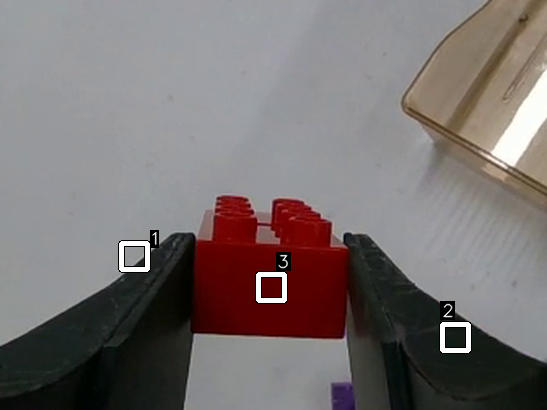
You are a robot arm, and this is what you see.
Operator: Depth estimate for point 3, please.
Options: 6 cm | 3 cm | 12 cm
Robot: 12 cm
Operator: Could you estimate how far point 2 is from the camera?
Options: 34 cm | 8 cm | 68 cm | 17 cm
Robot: 8 cm
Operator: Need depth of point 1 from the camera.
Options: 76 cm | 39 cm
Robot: 39 cm
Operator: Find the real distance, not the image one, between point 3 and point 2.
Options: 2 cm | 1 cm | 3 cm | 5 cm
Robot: 5 cm
